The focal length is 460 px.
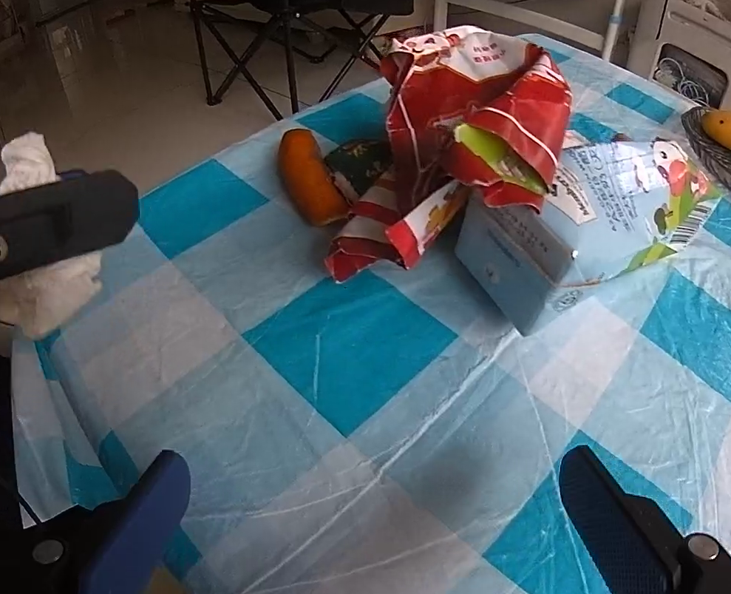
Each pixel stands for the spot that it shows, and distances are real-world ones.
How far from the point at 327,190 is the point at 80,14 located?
15.655 ft

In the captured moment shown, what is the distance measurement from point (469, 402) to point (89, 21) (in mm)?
4120

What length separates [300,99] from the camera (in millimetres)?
1198

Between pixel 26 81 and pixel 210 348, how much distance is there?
2956mm

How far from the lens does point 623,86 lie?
0.324 meters

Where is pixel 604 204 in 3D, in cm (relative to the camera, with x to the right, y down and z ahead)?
(7.7, -3.1, 13.1)

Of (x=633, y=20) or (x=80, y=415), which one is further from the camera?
(x=633, y=20)

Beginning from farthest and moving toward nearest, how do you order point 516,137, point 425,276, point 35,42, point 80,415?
point 35,42
point 425,276
point 80,415
point 516,137

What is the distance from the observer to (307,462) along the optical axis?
127 mm

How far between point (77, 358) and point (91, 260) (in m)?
0.078

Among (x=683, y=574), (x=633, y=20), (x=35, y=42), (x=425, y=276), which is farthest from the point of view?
(x=35, y=42)

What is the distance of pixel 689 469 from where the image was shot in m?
0.119

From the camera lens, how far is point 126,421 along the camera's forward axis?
0.133 meters

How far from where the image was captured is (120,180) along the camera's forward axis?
9.3cm

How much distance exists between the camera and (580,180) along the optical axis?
12.9 centimetres

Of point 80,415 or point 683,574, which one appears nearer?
point 683,574

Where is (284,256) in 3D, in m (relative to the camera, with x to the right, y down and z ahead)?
(-0.033, -0.017, 0.184)

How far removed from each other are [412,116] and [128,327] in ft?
0.450

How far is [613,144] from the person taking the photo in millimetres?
142

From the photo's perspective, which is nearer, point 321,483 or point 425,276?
point 321,483

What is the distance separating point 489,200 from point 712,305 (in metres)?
0.144

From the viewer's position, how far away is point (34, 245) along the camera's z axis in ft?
0.246

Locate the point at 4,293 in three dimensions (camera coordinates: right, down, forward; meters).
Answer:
(-0.091, -0.003, 0.087)
